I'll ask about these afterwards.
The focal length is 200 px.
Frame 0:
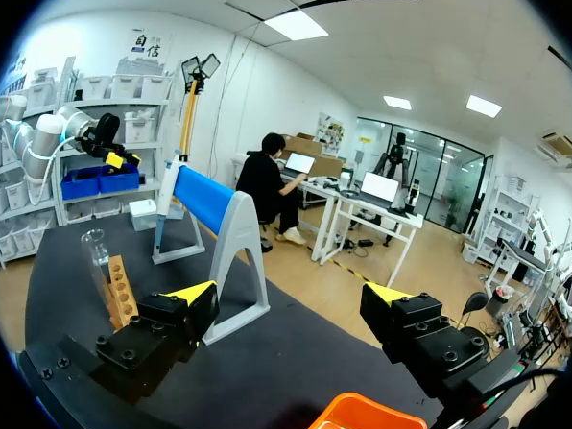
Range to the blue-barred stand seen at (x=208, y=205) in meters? 0.30 meters.
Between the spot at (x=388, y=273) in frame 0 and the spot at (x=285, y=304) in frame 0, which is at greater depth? The spot at (x=388, y=273) in frame 0.
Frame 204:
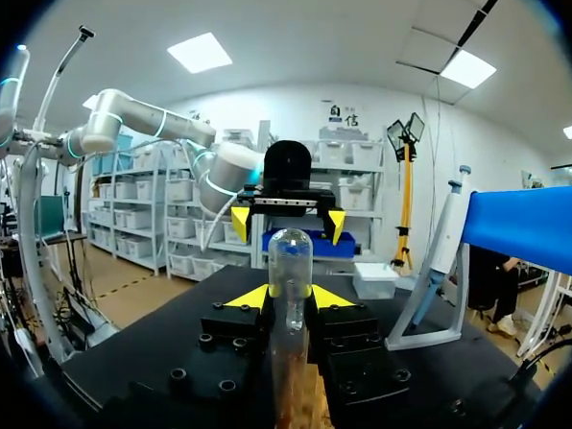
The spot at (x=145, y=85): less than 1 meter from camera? Nope.
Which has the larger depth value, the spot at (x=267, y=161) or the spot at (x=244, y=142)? The spot at (x=244, y=142).
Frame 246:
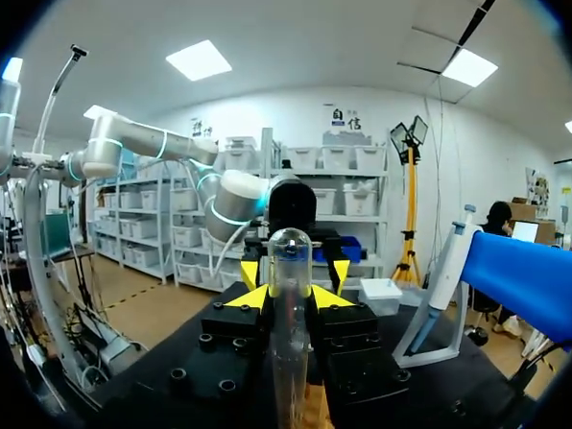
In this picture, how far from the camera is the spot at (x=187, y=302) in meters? 1.83 meters.
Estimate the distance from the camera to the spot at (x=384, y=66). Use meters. 1.63 meters.
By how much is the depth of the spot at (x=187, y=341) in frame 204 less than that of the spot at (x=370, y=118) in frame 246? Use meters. 1.88 meters.
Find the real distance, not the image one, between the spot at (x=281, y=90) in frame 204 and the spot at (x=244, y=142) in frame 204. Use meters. 1.01 meters.
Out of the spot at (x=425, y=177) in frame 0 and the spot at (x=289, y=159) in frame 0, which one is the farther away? The spot at (x=425, y=177) in frame 0.
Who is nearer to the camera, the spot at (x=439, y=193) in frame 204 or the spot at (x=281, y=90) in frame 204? The spot at (x=439, y=193) in frame 204.
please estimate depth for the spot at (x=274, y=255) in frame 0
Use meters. 2.04 meters.
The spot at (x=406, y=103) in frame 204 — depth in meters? 2.04 meters.
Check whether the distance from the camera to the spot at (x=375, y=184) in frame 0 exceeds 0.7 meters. Yep.
